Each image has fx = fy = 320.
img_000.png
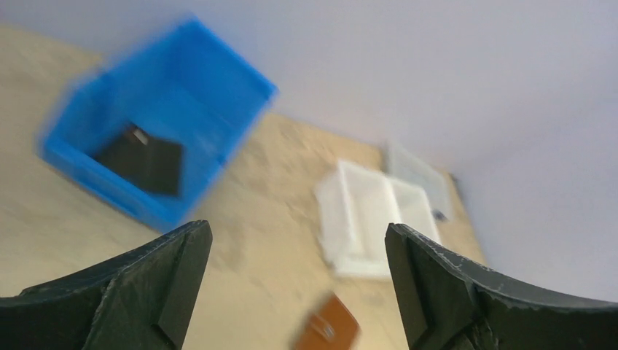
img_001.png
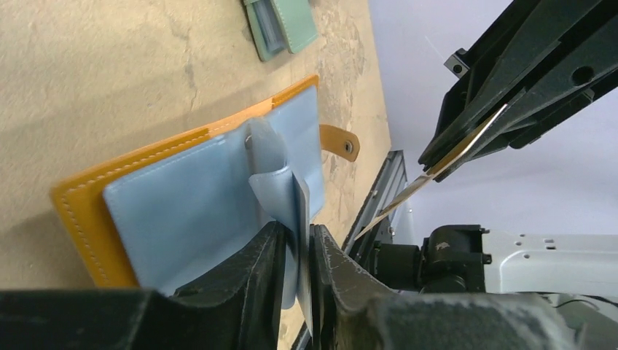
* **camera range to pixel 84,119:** 135 mm
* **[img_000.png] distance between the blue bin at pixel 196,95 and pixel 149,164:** 147 mm
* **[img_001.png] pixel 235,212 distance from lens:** 144 mm
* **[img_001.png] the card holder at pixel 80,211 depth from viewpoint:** 96 mm
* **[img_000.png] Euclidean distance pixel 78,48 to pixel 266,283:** 411 mm
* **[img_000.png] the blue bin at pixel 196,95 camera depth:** 494 mm
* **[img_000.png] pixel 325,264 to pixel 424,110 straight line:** 398 mm
